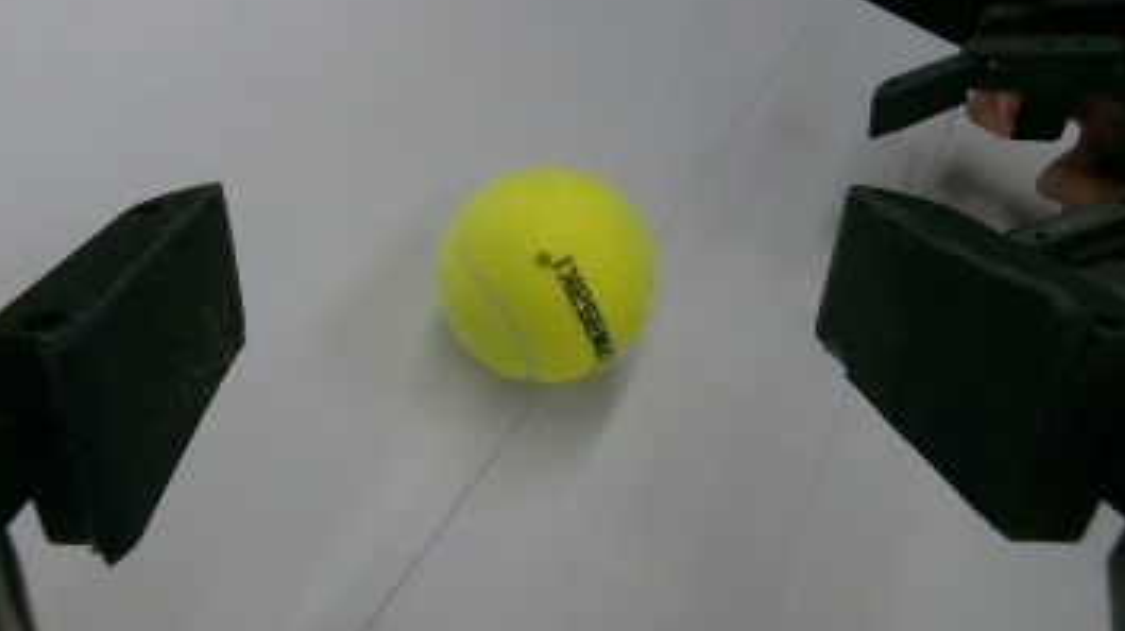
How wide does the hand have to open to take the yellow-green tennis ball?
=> 6.1cm
